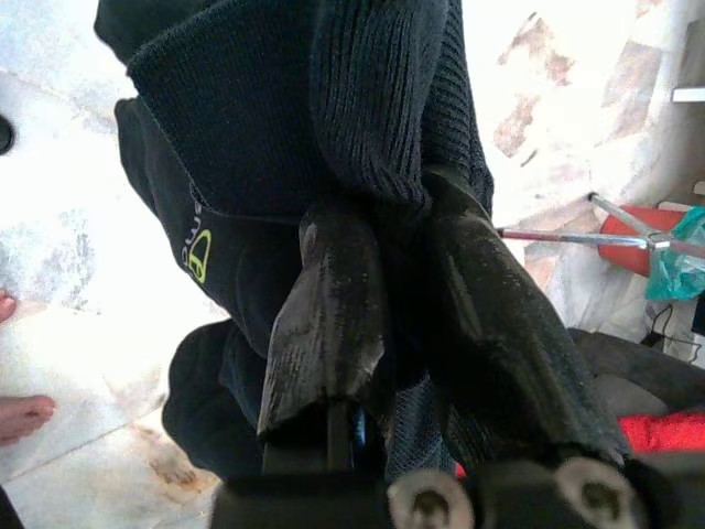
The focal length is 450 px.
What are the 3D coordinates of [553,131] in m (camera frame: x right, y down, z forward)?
(0.483, -0.310, 1.053)

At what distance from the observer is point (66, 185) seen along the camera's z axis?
2.091ft

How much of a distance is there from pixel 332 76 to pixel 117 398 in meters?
0.866

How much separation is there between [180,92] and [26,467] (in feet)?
3.071

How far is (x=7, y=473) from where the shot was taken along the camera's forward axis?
2.438 feet

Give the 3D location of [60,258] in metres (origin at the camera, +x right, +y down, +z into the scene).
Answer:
(-0.445, -0.004, 0.667)

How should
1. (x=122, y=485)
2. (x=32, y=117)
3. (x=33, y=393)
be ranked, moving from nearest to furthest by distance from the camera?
(x=32, y=117), (x=33, y=393), (x=122, y=485)

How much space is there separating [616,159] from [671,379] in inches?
23.20

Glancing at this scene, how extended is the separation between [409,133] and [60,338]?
80.9cm

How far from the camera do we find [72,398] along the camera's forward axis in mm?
746

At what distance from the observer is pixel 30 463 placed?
2.483ft

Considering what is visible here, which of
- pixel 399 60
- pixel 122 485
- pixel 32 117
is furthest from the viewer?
pixel 122 485

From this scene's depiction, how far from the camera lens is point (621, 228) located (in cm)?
119.4

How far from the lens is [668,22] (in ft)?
3.771

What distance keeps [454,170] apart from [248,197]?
1.73 inches

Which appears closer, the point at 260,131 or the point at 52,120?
the point at 260,131

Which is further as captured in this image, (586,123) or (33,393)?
(586,123)

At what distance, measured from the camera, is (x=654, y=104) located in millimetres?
1231

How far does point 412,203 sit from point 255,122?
3.7cm

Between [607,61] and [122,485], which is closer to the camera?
[122,485]

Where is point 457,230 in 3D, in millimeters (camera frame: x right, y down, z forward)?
(16, -4, 65)

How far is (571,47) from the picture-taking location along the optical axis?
100.0 cm

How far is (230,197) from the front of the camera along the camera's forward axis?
0.096 meters
